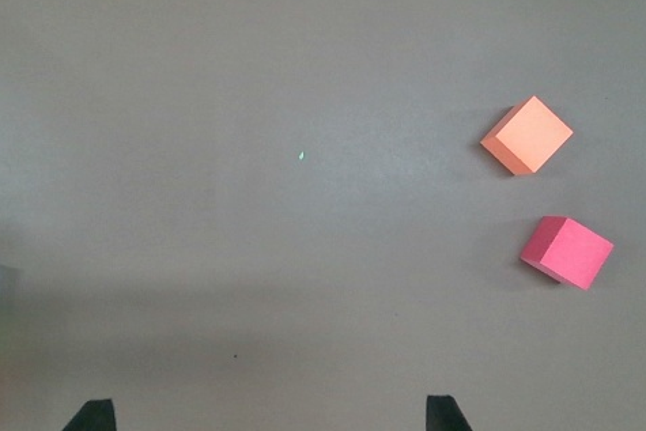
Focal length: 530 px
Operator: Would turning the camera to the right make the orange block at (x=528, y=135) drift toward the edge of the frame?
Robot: No.
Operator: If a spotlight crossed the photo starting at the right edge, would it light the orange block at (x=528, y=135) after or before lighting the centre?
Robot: Before.
